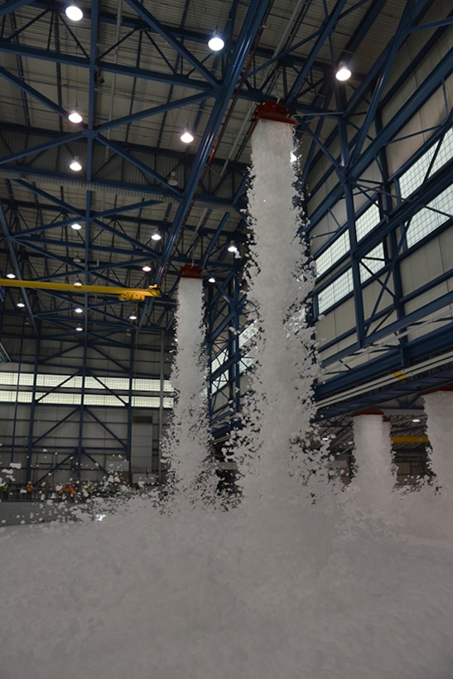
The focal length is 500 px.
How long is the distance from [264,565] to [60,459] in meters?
33.8

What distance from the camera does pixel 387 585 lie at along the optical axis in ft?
26.2

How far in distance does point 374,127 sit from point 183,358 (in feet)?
41.2

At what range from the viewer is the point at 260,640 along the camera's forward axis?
609cm

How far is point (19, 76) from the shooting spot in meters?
18.1

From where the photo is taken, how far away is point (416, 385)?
56.5ft

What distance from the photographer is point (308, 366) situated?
40.4 ft

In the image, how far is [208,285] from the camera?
115 ft

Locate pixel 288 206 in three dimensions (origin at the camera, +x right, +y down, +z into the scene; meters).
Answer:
(1.71, -3.66, 13.62)

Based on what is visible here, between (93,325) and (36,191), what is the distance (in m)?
21.1

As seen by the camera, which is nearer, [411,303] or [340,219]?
[411,303]

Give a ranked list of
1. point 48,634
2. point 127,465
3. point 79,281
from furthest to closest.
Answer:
point 127,465 > point 79,281 > point 48,634

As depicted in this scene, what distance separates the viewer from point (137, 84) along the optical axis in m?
18.5

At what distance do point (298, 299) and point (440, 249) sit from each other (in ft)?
15.7

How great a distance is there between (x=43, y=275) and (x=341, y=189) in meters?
23.9

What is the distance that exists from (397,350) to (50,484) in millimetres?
31448

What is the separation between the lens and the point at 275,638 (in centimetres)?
612

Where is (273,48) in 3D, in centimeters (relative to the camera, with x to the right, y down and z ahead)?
(163, -1003, 1706)

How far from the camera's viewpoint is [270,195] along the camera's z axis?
44.9 feet

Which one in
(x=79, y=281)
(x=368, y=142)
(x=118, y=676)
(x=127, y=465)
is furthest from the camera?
(x=127, y=465)

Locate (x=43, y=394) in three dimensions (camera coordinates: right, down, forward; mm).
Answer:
(-14866, 4473, 40219)

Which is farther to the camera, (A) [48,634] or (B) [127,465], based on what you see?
(B) [127,465]
